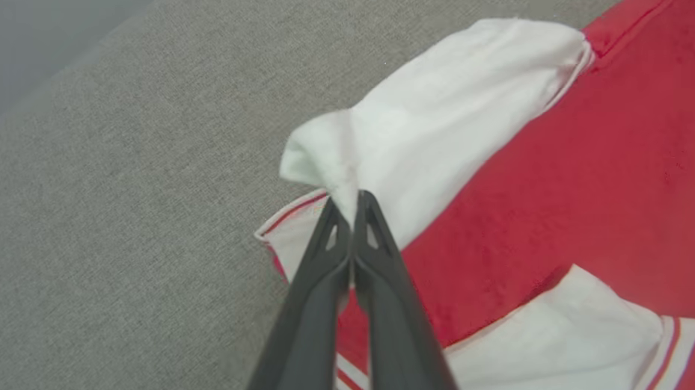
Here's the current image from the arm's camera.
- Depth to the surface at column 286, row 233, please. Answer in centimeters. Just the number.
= 18.2
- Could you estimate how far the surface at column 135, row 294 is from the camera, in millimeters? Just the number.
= 183
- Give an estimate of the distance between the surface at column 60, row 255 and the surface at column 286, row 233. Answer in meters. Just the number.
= 0.125
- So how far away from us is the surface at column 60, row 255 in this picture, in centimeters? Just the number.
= 18.9
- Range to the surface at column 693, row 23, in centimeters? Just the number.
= 18.6
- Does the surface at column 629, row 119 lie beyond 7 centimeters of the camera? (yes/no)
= Yes.
